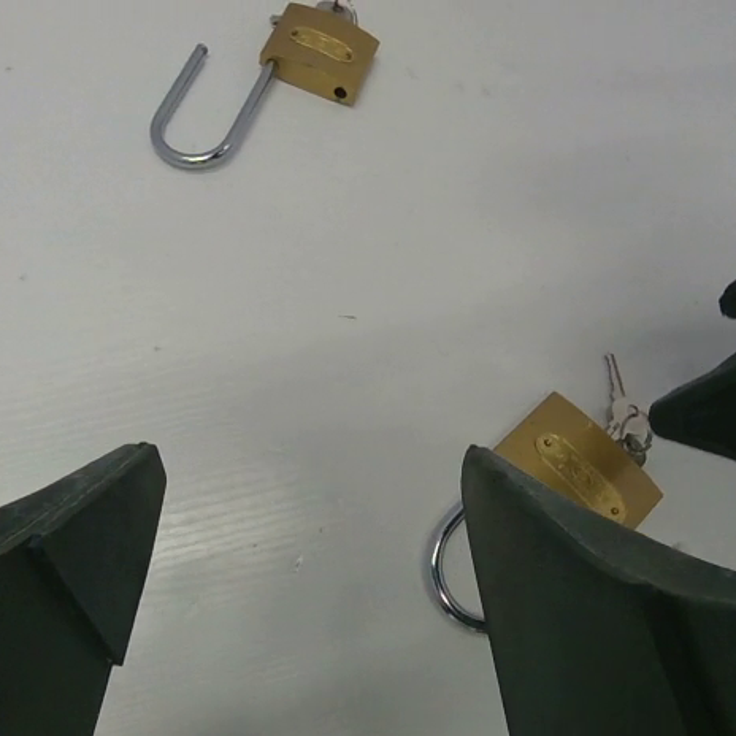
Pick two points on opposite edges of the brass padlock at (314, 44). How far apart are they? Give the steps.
Physical size ≈ 5.6 cm
Edges: (275, 27), (368, 68)
Size in pixels = √((368 − 275)² + (68 − 27)²) = 102 px
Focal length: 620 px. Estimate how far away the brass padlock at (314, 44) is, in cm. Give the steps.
Distance from the camera = focal length × physical size / size in pixels = 620 × 5.6 / 102 = 34.0 cm
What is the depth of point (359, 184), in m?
0.330
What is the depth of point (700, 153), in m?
0.382
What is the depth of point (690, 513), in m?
0.291
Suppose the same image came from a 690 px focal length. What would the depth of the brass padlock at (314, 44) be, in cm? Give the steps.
Distance from the camera = focal length × physical size / size in pixels = 690 × 5.6 / 102 = 37.9 cm
